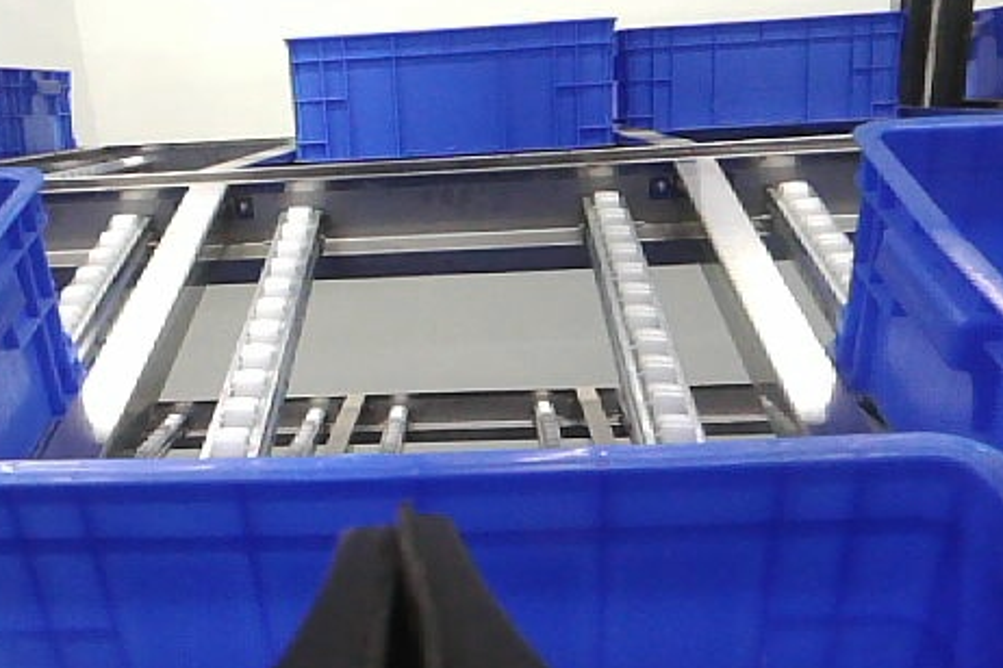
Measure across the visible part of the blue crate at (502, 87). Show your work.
Actual size ≈ 38.8 cm
Opposite edges: (295, 103), (611, 81)
Size in pixels = √((611 − 295)² + (103 − 81)²) = 317 px
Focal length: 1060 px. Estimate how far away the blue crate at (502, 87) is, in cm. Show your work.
Depth = focal length × actual size ÷ size in pixels = 1060 × 38.8 ÷ 317 = 129.7 cm
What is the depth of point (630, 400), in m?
0.70
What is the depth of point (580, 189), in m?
1.00
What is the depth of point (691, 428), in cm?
64.7
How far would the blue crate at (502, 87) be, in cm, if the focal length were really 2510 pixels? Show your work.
Depth = focal length × actual size ÷ size in pixels = 2510 × 38.8 ÷ 317 = 307.2 cm
